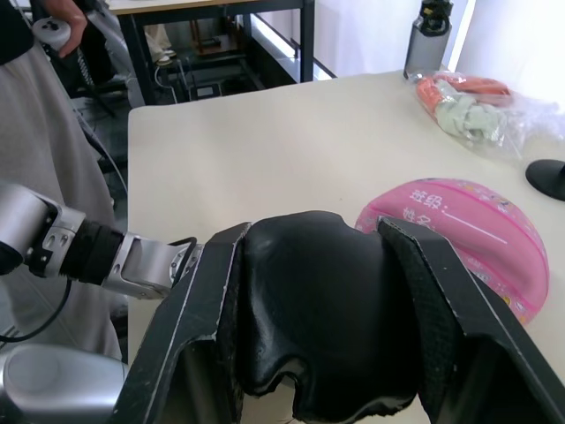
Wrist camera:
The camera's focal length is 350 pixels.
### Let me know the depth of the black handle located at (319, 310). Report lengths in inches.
2.7

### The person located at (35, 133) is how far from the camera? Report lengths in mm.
643

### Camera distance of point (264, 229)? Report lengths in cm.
8.4

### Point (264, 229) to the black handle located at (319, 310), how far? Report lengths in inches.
1.0

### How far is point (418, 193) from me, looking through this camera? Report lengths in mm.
334

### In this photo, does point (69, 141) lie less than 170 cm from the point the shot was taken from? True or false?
True

